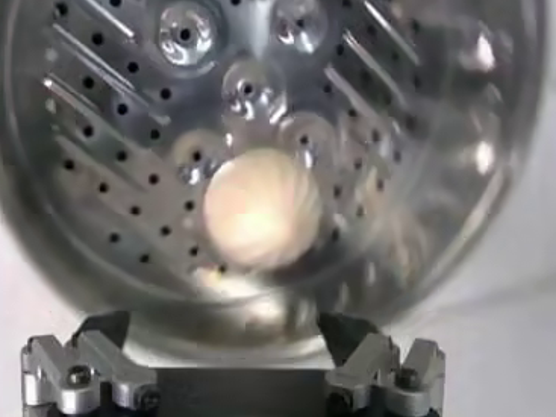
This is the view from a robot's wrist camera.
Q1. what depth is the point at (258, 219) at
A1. Somewhere near 29.8 cm.

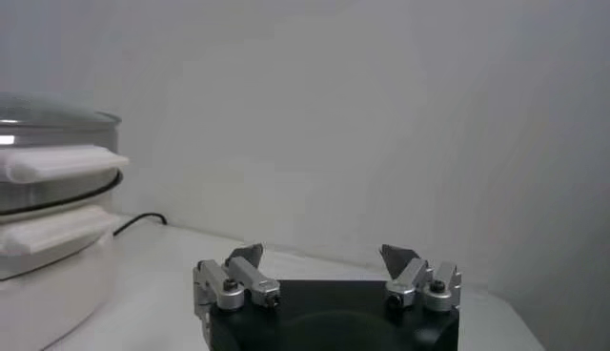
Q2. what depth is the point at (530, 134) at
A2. Somewhere near 47.0 cm.

